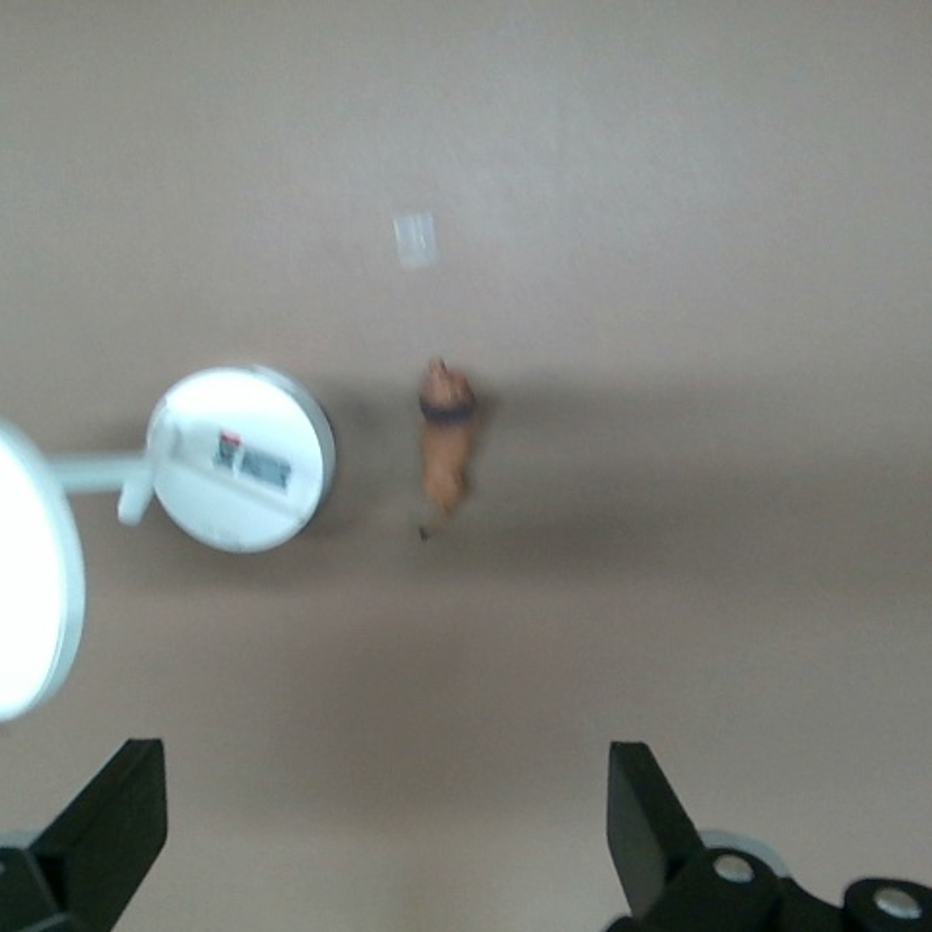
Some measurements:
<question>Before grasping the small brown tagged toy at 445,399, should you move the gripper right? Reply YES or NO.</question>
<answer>YES</answer>
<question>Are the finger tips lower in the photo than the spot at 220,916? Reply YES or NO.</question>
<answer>NO</answer>
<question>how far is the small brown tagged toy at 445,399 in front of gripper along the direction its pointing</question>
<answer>around 264 millimeters</answer>
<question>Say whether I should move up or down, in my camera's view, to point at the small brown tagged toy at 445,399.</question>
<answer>up</answer>
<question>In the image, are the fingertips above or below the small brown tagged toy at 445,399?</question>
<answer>below</answer>
